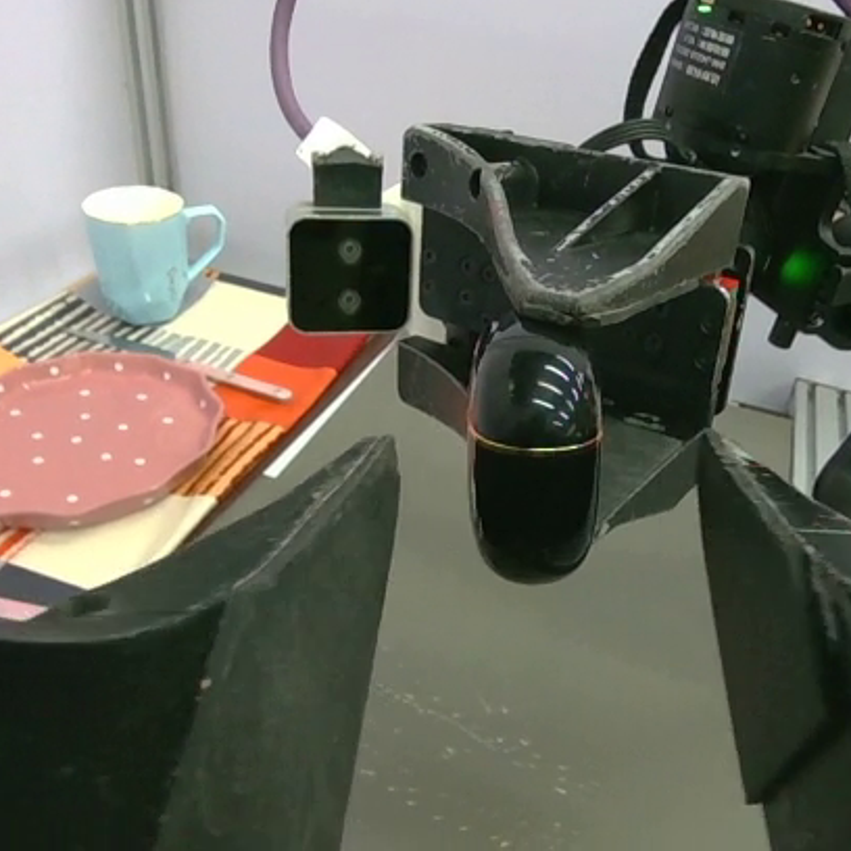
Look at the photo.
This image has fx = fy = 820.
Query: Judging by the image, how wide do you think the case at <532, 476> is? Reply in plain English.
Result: In reality, the case at <532, 476> is 2.1 cm wide.
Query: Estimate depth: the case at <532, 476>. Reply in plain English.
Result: Along the camera's viewing axis, the case at <532, 476> is 12.9 cm out.
